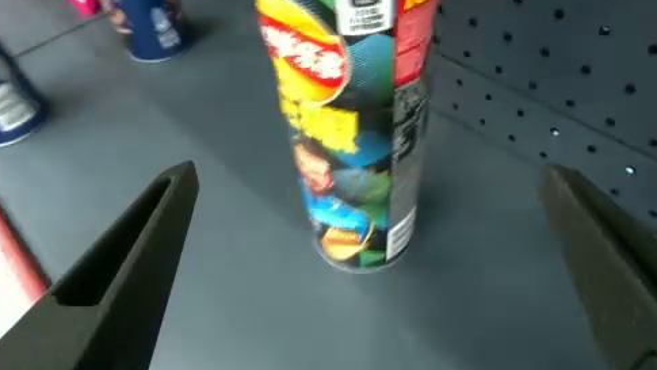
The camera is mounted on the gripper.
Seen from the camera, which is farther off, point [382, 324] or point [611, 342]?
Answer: The farther one is point [382, 324].
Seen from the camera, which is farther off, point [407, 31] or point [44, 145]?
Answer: The farther one is point [44, 145].
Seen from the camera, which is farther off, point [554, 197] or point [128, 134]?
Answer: The farther one is point [128, 134].
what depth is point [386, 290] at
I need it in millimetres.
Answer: Maybe 264 millimeters.
